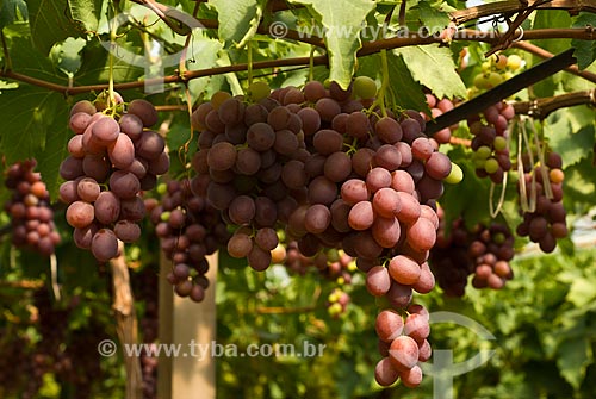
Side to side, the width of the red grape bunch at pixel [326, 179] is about 8.2 inches.
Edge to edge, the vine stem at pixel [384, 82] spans 0.2 inches.
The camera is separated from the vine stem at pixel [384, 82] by 42.5 inches.
